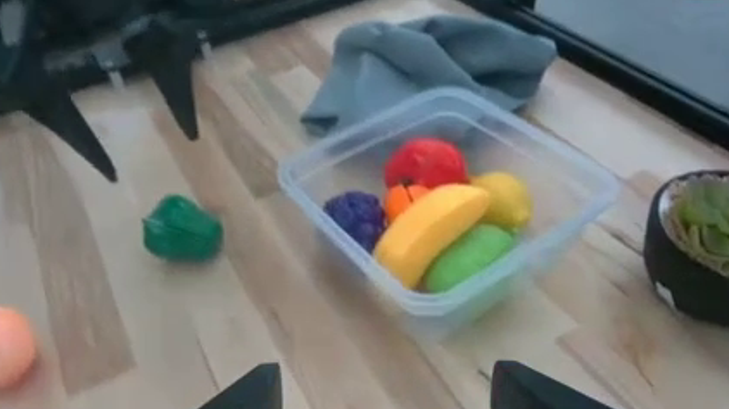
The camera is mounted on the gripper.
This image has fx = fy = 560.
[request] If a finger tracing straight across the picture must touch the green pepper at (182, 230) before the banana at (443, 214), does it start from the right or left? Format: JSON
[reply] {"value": "left"}
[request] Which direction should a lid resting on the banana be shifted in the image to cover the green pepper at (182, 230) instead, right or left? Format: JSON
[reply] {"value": "left"}
